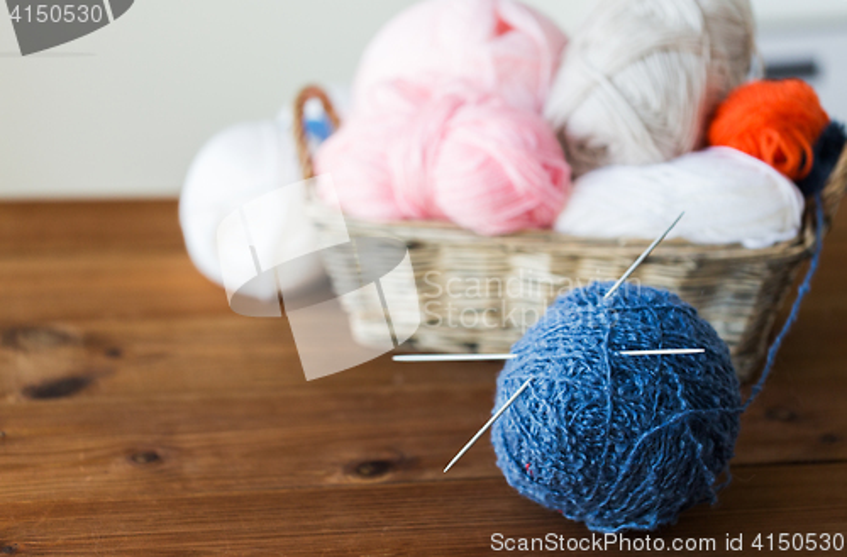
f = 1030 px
What depth does the camera see the ball of yarn at <448, 159> at? Tell me briefly.
Answer: 0.775 metres from the camera.
Estimate the distance between the camera and the knitting needle at <517, 356>. Tell me briefly.
Answer: Maybe 0.664 metres.
Which is farther from the spot the photo was taken from, the blue ball of yarn at <619, 410> or the orange ball of yarn at <773, 124>? Tell me briefly.
Answer: The orange ball of yarn is the farther one.
Now determine: point <105, 347> or the white ball of yarn at <691, 190>, which is farther from the camera? Tell me briefly.
Answer: Point <105, 347> is farther.
Depth to point <676, 36>, please. Tell me briefly.
Answer: Approximately 0.789 metres.
Can you estimate how far the blue ball of yarn at <619, 410> is from the ball of yarn at <448, 159>? Tell me briefly.
Answer: They're about 0.251 metres apart.
